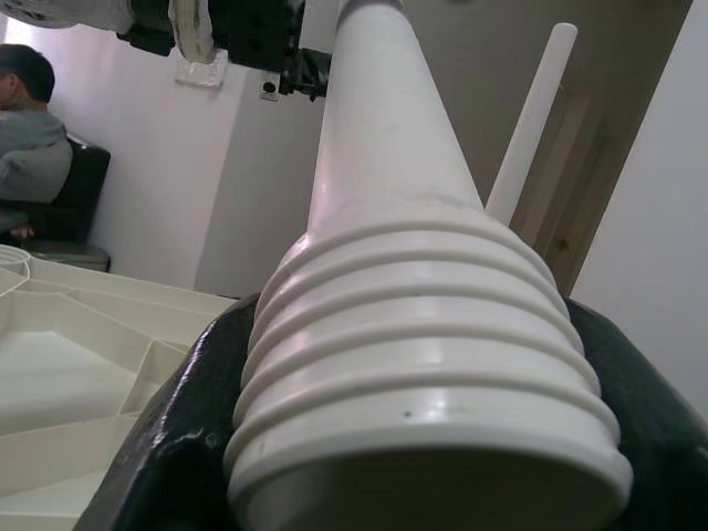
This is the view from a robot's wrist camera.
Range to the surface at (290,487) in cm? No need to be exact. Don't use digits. six centimetres
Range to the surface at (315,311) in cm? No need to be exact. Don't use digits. six centimetres
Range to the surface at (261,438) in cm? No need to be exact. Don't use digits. six centimetres
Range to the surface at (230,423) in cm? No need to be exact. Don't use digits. six centimetres
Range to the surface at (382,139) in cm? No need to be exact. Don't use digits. eight centimetres
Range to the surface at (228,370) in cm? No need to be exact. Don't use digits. six centimetres
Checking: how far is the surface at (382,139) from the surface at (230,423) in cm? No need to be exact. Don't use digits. five centimetres
